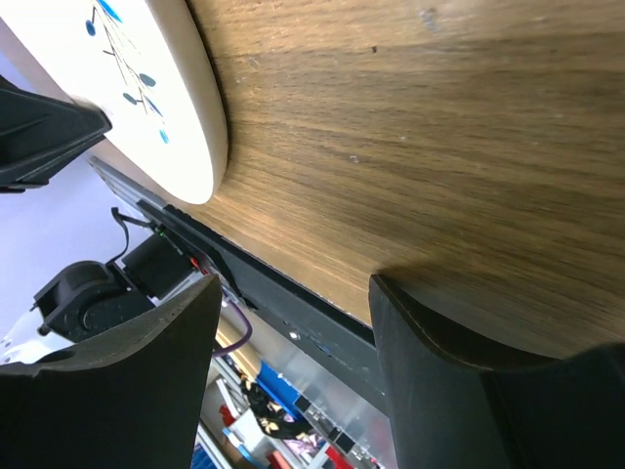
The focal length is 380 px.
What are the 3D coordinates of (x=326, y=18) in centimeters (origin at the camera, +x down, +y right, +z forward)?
(-4.5, 0.2, 7.9)

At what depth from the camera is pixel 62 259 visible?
62.7 centimetres

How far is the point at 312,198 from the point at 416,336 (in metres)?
0.070

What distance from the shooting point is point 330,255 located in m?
0.167

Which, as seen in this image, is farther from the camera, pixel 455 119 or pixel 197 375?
pixel 197 375

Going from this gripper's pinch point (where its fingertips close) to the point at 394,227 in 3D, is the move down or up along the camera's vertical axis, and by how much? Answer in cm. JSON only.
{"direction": "up", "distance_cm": 2.2}

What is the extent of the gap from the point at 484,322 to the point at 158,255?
0.366 meters

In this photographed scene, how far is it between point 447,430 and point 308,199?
95mm

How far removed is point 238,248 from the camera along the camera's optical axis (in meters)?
0.314

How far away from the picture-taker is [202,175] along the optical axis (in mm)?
174

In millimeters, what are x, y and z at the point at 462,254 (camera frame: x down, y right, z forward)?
(5, 39, 102)

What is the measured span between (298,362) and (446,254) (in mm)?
411

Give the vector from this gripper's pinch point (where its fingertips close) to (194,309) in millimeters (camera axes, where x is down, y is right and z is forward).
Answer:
(2, -30, -35)

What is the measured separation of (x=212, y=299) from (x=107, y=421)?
0.067 meters

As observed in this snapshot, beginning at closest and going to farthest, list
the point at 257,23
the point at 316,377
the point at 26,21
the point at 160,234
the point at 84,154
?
the point at 257,23 → the point at 26,21 → the point at 160,234 → the point at 316,377 → the point at 84,154

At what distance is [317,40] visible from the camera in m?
0.085

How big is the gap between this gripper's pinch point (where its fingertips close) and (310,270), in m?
0.052

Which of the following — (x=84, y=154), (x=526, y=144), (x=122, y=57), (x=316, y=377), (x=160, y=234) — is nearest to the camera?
(x=526, y=144)

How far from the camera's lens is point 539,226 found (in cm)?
7.8

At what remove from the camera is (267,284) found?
0.989 ft

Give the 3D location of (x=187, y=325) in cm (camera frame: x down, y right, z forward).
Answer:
(2.4, -3.5, 10.4)

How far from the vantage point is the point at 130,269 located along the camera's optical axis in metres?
0.399

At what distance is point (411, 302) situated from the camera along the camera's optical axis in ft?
0.373

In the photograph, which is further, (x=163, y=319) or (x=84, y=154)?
(x=84, y=154)

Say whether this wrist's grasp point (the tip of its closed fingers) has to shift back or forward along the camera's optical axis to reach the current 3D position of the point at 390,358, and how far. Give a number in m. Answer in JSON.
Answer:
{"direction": "back", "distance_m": 0.033}

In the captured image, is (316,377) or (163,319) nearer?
(163,319)

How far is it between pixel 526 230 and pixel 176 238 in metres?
0.391
